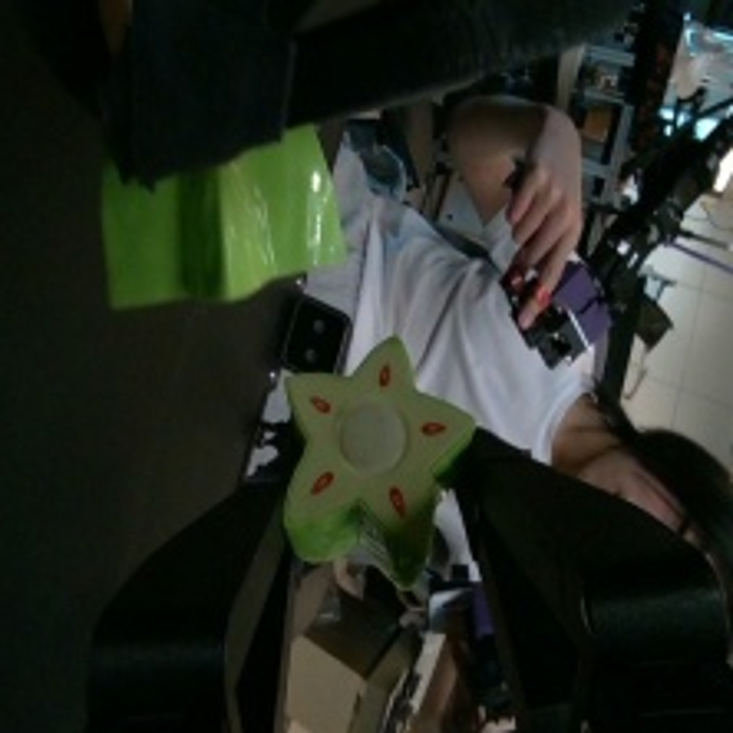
(1) distance from camera to pixel (711, 615)? [inches] Roughly is fine.
Solution: approx. 3 in
(2) What is the direct line distance between pixel (321, 361) and pixel (549, 695)? [inches] Roughly is fine.
Solution: approx. 12 in
(3) Does the camera see pixel (104, 675) from a shorter distance than pixel (549, 695)? (Y/N)
Solution: Y
(4) Quick one: depth of pixel (321, 361)? [inches] Roughly is fine.
Solution: approx. 15 in
(5) Roughly how far is pixel (711, 615) from pixel (104, 675) in the actual scene? [inches] Roughly is fine.
Solution: approx. 3 in
